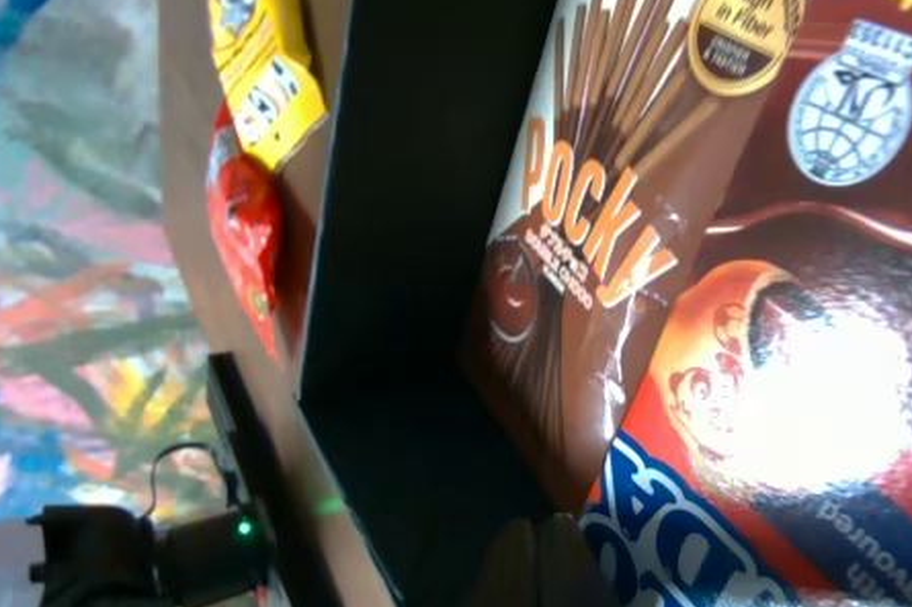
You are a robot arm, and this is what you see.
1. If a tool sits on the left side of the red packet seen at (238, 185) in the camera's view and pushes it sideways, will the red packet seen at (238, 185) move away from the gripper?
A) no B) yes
A) no
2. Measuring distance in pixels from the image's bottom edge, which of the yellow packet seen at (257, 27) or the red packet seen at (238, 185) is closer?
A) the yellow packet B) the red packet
B) the red packet
